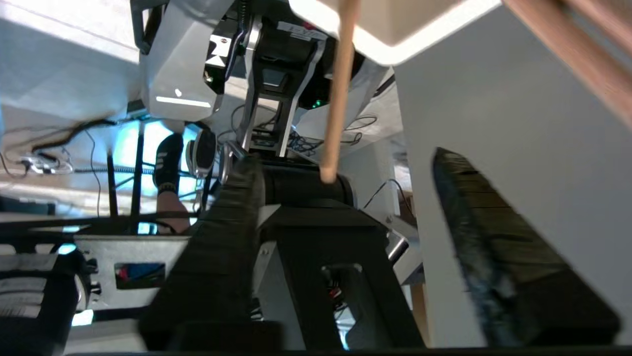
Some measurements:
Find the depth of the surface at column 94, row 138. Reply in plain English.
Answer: From the lens, the surface at column 94, row 138 is about 54.2 in away.
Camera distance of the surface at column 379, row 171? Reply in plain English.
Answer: The camera sees the surface at column 379, row 171 at a depth of 59.2 in.
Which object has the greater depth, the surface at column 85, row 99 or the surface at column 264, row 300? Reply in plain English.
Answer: Of the pair the surface at column 85, row 99 and the surface at column 264, row 300, the one farther out is the surface at column 85, row 99.
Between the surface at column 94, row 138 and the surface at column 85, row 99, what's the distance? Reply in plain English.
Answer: Measured in 3D, the distance from the surface at column 94, row 138 to the surface at column 85, row 99 is 12.2 in.
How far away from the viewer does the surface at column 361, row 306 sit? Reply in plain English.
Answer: The camera's distance to the surface at column 361, row 306 comes out to 16.4 in.
